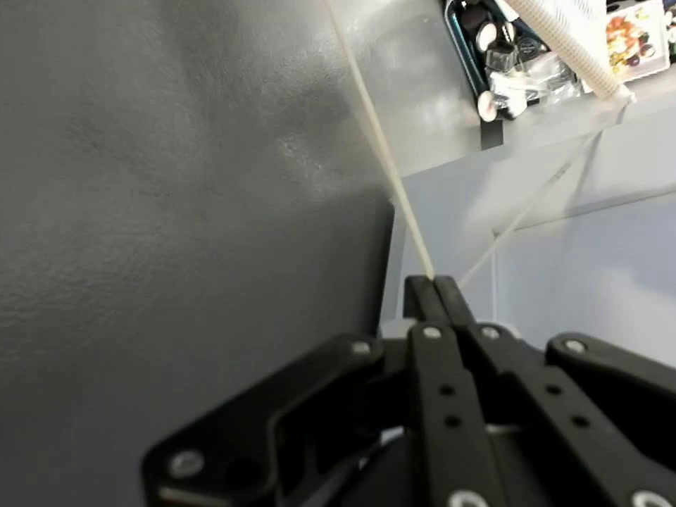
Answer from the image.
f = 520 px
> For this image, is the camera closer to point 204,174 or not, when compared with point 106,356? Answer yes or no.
no
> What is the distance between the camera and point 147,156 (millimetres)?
about 204 millimetres
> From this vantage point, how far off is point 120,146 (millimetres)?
about 193 millimetres
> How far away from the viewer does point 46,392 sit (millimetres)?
about 151 millimetres
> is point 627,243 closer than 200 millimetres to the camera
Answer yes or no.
no
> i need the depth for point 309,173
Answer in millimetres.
about 313 millimetres
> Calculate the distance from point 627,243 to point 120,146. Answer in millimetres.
about 230 millimetres
